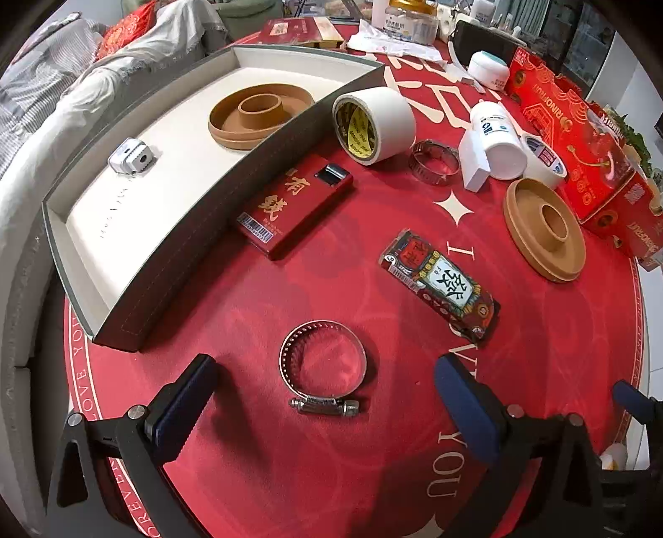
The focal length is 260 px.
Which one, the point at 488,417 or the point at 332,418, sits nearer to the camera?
the point at 488,417

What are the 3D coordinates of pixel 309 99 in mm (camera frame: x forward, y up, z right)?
(174, 137, -16)

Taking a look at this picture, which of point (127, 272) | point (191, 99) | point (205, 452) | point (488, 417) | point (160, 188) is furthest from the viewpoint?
point (191, 99)

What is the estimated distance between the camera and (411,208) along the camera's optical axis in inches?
5.76

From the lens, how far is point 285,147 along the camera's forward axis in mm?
137

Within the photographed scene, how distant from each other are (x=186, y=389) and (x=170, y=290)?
0.187ft

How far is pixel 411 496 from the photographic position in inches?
3.23

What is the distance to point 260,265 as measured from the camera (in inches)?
5.08

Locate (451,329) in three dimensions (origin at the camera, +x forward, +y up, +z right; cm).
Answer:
(11.7, -3.0, 6.1)

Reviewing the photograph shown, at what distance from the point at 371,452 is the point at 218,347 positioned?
0.287ft

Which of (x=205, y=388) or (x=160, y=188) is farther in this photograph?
(x=160, y=188)

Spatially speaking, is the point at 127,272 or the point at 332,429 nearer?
the point at 332,429

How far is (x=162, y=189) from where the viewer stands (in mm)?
148

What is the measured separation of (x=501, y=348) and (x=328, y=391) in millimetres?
95

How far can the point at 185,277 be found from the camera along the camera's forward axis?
0.391 ft

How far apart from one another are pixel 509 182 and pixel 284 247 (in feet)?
0.601

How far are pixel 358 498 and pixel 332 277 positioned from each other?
0.362ft

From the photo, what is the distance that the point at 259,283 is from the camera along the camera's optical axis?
125 millimetres

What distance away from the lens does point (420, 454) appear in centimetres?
9.2

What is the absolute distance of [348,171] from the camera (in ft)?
0.472

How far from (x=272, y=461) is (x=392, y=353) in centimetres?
7.6

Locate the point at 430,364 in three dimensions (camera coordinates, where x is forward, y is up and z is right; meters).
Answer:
(0.110, -0.045, 0.047)

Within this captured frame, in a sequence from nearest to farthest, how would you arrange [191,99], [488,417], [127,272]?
[488,417] → [127,272] → [191,99]
